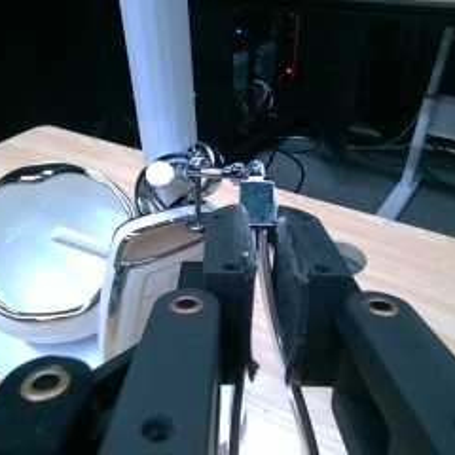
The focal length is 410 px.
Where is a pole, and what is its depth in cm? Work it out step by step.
Location: (162, 76)
Endpoints: (131, 81), (191, 77)
Apparent size = √((191 - 131)² + (81 - 77)²) = 60 px
True size ≈ 2.0 cm
Depth = focal length × true size / apparent size = 410 × 2.0 / 60 = 13.7 cm
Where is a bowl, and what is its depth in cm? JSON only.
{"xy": [27, 247], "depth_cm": 33.2}
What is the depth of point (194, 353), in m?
0.061
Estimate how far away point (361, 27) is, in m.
1.469
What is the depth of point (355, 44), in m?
1.517
